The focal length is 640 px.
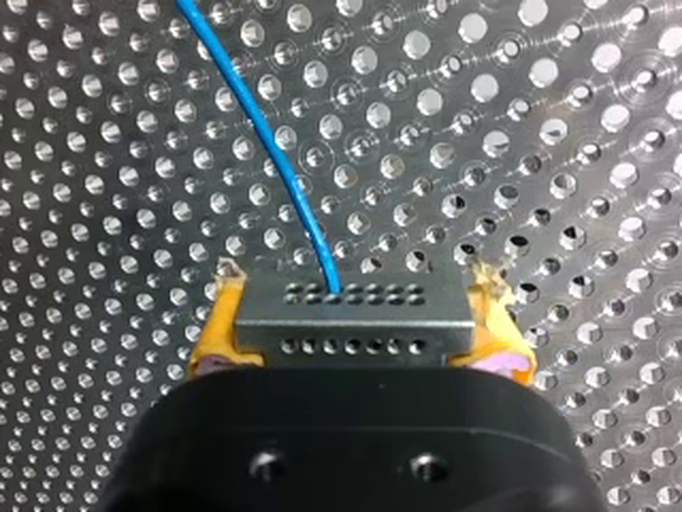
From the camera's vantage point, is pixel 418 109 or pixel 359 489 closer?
pixel 359 489

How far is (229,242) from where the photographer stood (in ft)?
0.94

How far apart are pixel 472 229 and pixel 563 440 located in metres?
0.17

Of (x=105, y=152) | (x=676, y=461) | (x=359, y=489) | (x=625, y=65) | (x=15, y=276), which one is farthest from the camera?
(x=15, y=276)

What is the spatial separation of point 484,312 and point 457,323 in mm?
12

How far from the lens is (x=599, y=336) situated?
0.25 m

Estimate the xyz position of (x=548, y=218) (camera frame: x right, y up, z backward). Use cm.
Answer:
(7.8, 1.4, -23.7)

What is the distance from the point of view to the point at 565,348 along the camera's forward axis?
255 millimetres

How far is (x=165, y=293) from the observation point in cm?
31.0

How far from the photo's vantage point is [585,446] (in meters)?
0.27

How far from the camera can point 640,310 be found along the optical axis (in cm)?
23.9

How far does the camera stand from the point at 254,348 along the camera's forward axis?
0.387 feet

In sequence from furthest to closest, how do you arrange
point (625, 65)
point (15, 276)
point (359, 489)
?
1. point (15, 276)
2. point (625, 65)
3. point (359, 489)

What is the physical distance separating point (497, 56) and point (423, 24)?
2.8 cm

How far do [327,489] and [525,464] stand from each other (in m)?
0.02

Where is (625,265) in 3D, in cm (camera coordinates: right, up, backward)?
(10.5, -0.4, -23.4)

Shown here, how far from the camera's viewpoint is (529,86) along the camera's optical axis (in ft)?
0.72

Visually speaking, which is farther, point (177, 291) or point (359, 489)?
point (177, 291)

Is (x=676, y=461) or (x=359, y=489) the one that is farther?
(x=676, y=461)

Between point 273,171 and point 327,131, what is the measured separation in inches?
1.22

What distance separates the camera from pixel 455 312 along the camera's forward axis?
4.57 inches

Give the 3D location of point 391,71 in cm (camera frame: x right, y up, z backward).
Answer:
(1.8, 6.7, -23.4)

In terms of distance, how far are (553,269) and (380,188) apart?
7.4 cm
